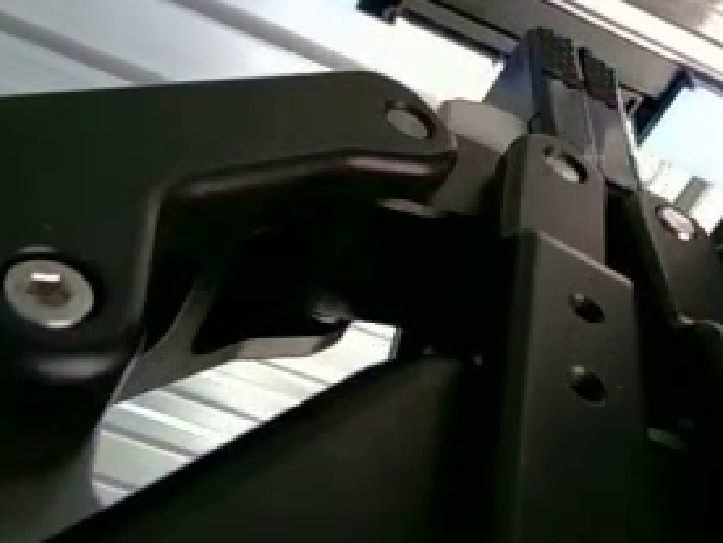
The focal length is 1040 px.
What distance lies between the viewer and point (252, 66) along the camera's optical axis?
393mm

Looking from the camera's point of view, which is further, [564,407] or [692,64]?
[692,64]

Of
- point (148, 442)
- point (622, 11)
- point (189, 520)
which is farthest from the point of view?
point (148, 442)

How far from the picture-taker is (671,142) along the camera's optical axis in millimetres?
209

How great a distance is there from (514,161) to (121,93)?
47mm

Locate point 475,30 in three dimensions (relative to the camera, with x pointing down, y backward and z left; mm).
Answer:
(-48, -203, -23)

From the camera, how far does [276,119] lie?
0.104m

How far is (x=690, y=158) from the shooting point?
21.2cm

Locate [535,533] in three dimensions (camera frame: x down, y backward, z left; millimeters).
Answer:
(17, -69, -12)

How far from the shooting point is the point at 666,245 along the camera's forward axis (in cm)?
12.0

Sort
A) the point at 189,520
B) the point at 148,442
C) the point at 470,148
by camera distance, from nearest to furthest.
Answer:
1. the point at 189,520
2. the point at 470,148
3. the point at 148,442

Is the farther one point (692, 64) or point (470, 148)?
point (692, 64)

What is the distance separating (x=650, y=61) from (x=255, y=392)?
0.337 meters

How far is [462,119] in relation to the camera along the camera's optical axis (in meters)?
0.135

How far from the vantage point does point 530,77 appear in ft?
0.491

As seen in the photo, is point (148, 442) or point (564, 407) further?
point (148, 442)

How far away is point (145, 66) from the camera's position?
1.309 ft

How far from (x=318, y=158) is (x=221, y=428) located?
17.30 inches

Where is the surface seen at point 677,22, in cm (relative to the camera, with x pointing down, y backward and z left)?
(-5.1, -20.5, -6.5)

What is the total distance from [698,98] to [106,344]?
0.519ft

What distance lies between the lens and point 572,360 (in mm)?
87

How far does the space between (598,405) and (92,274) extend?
0.132ft
